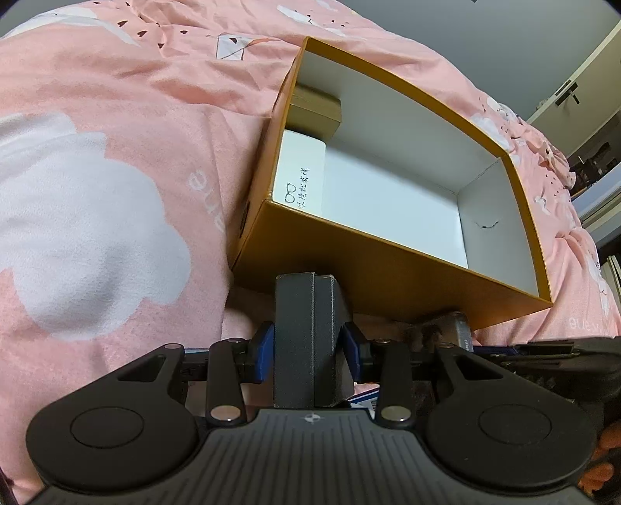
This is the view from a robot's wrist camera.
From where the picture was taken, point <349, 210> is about 29.6 cm away.
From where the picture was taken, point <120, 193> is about 11.6 cm away.
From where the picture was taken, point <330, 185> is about 29.9 cm away.
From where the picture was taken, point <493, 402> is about 5.4 cm away.
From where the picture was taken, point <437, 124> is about 28.8 cm away.
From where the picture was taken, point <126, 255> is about 10.8 cm away.
